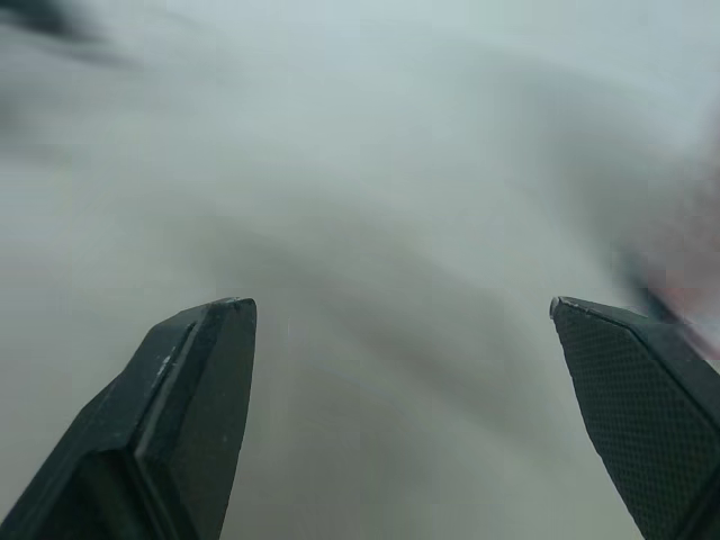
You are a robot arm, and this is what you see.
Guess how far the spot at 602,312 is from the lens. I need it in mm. 83 mm
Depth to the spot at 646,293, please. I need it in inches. 6.2 in
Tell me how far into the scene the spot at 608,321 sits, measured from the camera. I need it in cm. 7.8 cm
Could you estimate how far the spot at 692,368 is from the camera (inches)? 2.5 in
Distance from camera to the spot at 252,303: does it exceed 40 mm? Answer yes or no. yes
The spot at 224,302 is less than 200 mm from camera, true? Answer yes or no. yes
